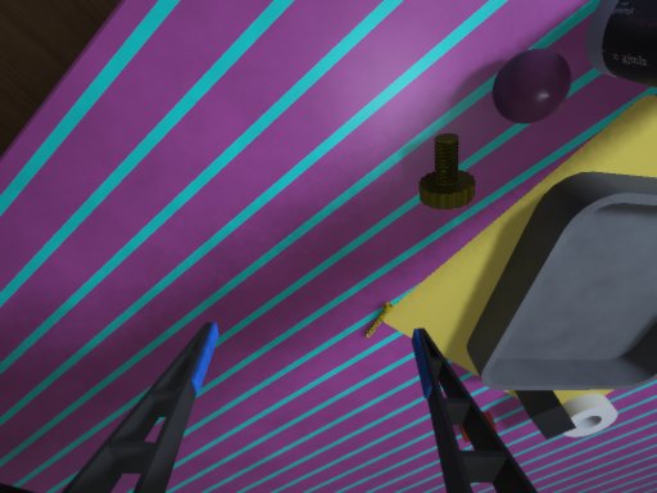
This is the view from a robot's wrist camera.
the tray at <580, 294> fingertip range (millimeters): 340
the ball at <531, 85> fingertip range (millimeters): 186
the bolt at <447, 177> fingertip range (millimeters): 162
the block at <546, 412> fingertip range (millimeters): 410
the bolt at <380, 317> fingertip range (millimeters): 222
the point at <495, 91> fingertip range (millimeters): 189
